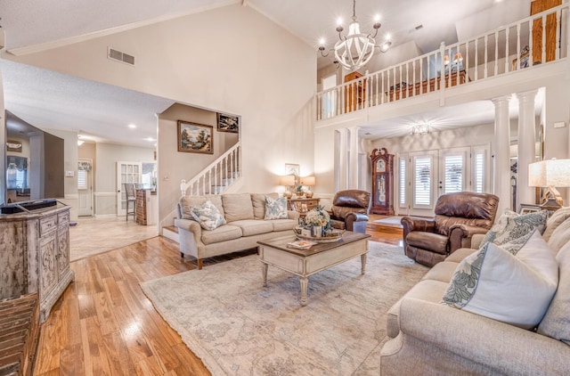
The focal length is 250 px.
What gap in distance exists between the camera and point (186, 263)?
3.51 m

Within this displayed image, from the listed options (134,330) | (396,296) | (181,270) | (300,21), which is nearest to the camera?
(134,330)

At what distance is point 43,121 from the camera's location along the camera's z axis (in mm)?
5559

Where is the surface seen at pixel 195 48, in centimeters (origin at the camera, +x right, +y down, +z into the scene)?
(-171, -267, 473)

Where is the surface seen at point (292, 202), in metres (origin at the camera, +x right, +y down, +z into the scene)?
(0.18, 0.35, 5.87)

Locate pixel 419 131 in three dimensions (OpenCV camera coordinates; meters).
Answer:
(3.27, -1.37, 6.00)

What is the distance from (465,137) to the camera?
6.73 m

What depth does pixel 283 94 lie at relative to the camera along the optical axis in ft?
21.0

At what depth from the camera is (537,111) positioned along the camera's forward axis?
484cm

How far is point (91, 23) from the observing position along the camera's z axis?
325cm

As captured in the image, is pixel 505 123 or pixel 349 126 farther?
pixel 349 126

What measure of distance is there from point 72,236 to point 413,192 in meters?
8.79

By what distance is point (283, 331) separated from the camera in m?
1.89

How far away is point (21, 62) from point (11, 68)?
10.8 inches

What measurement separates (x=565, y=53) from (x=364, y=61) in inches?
117

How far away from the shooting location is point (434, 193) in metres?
7.26

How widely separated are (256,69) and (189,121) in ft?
6.54

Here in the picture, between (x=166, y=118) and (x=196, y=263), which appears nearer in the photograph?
(x=196, y=263)

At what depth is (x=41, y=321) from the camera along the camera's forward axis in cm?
198

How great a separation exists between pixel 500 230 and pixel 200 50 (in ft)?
17.4

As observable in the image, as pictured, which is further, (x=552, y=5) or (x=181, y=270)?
(x=552, y=5)

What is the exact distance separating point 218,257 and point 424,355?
3184 millimetres

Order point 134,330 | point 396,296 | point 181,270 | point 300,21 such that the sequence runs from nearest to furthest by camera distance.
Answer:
point 134,330
point 396,296
point 181,270
point 300,21
